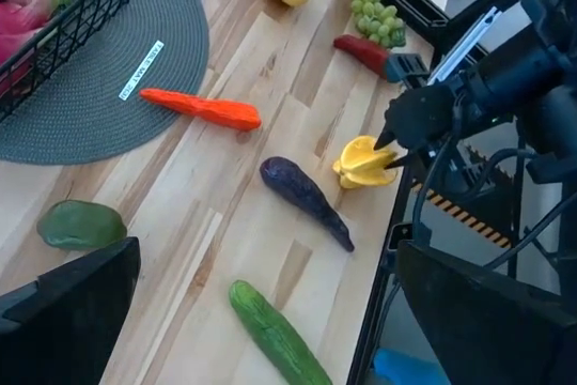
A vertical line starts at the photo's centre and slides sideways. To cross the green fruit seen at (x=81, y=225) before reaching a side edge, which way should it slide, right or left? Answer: left
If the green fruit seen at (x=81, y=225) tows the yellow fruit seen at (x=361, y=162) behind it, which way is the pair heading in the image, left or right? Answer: left
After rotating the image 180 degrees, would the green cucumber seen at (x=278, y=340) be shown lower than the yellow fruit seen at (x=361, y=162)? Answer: no
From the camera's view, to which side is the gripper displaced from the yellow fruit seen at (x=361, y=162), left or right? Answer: left
